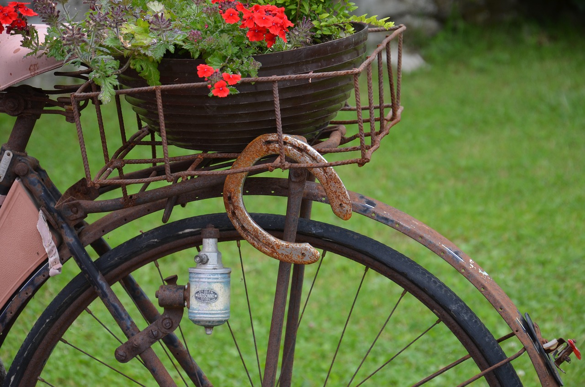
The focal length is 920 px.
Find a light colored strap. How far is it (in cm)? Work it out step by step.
Location: (49, 246)
Edges: (39, 211), (56, 274)
Span in pixels = √((56 − 39)² + (274 − 211)²) = 65 px
Real span ≈ 8.5 cm
Distance from the camera = focal length × real span ÷ span in pixels = 920 × 8.5 ÷ 65 = 120.3 cm
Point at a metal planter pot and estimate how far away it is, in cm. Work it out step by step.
Location: (252, 98)
Edges: (142, 119), (362, 61)
Span in pixels = √((362 − 142)² + (119 − 61)²) = 228 px
Real span ≈ 26.7 cm
Distance from the camera = focal length × real span ÷ span in pixels = 920 × 26.7 ÷ 228 = 107.7 cm
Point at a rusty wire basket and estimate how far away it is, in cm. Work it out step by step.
Location: (190, 163)
Edges: (82, 154), (398, 98)
Span in pixels = √((398 − 82)² + (154 − 98)²) = 321 px
Real span ≈ 42.5 cm
Distance from the camera = focal length × real span ÷ span in pixels = 920 × 42.5 ÷ 321 = 121.8 cm
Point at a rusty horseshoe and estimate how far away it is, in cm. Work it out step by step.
Location: (252, 225)
Edges: (279, 259), (284, 134)
Span in pixels = √((284 − 279)² + (259 − 134)²) = 125 px
Real span ≈ 14.9 cm
Distance from the camera = focal length × real span ÷ span in pixels = 920 × 14.9 ÷ 125 = 109.7 cm
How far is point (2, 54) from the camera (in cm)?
115.0
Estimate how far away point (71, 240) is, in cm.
118.8
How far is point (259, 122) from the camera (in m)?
1.10
